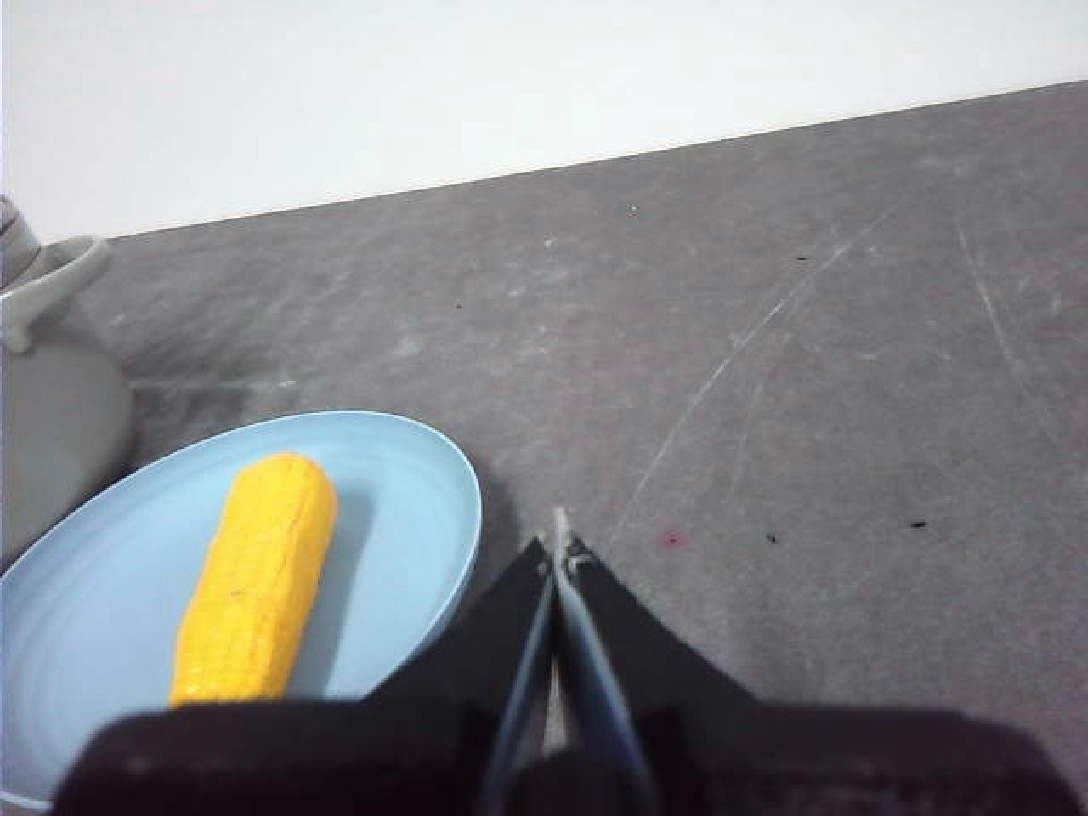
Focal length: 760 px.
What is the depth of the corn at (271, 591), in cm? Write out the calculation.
Physical size ≈ 4.0 cm
Edges: (202, 568), (311, 605)
Size in pixels = sqrt((311 - 202)^2 + (605 - 568)^2) = 115 px
Depth = focal length * physical size / size in pixels = 760 * 4.0 / 115 = 26.4 cm
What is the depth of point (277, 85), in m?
0.71
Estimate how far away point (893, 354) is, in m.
0.37
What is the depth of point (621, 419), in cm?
37.2
